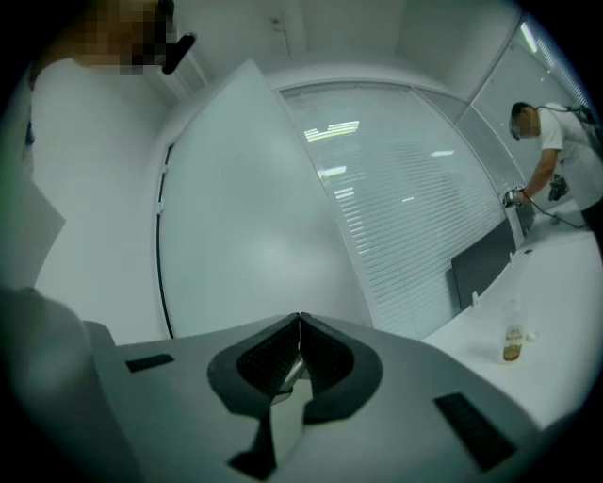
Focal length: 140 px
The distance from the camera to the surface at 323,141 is sixty-two centimetres.
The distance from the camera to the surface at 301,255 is fifty-four centimetres.
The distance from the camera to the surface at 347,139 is sixty-two centimetres.
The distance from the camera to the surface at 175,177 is sixty-nine centimetres.
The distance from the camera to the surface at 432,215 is fifty-two centimetres.
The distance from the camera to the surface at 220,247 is fifty-seven centimetres.
